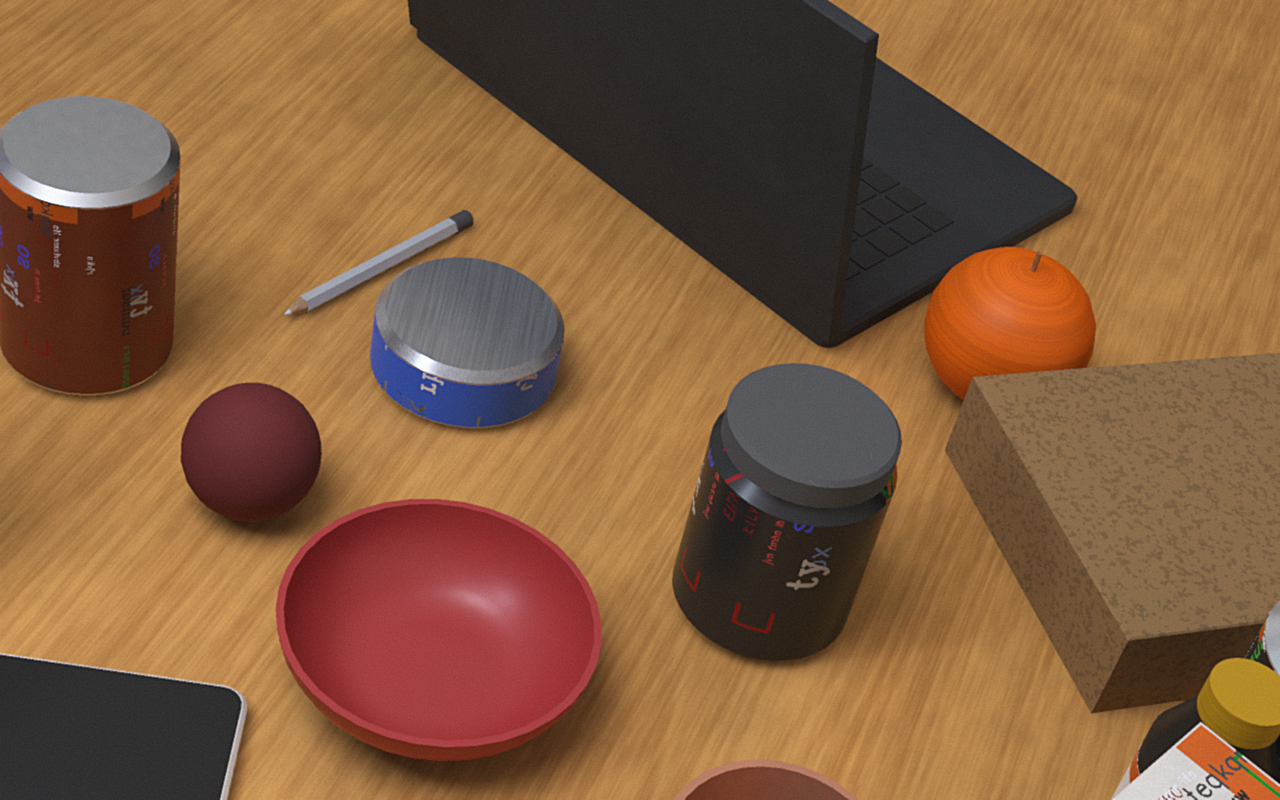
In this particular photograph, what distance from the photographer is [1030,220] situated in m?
1.107

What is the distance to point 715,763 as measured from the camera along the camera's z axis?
2.685 feet

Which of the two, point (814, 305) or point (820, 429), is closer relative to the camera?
point (820, 429)

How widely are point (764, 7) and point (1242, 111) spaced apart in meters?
0.468

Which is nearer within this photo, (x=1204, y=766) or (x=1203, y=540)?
(x=1204, y=766)

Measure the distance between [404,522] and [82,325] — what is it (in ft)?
0.528

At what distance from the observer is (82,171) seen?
841 mm

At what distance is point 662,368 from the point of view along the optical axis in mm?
985

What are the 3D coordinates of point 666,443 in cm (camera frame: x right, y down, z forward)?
(1.2, 2.0, 94.8)

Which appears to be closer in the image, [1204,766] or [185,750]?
[1204,766]

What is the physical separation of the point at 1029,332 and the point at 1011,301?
16mm

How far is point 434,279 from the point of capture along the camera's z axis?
0.948 meters

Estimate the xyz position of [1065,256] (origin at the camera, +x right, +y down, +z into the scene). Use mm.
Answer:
(225, -76, 1109)

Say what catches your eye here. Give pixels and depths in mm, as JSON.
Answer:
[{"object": "ball", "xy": [251, 452], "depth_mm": 829}, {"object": "bowl", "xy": [437, 628], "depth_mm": 838}]

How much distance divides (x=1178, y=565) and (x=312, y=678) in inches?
14.20

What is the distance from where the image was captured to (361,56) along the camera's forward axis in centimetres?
112.9

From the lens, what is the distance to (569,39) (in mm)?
1030

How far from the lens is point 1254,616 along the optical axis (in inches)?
33.99
